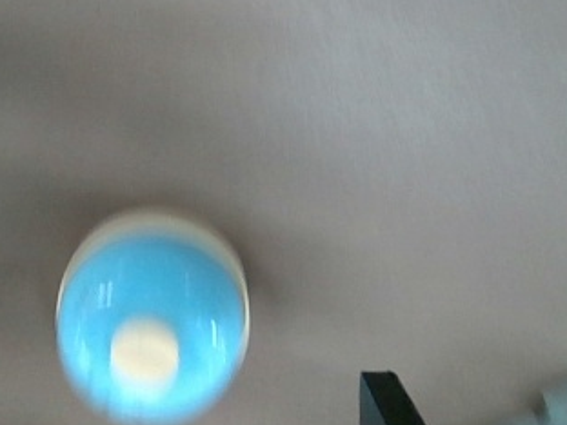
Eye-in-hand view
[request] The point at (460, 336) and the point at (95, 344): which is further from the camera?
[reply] the point at (460, 336)
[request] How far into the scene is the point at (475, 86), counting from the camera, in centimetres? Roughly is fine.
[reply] 23 cm
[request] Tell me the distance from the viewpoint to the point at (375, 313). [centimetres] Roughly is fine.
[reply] 25 cm
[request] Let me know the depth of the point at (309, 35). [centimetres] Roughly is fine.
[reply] 23 cm
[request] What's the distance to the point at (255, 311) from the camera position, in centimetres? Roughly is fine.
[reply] 25 cm
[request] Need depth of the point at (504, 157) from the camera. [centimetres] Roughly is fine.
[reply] 24 cm
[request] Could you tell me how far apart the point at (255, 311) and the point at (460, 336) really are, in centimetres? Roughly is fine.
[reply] 7 cm
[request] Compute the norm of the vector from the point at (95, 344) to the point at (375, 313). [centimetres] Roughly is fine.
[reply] 10 cm
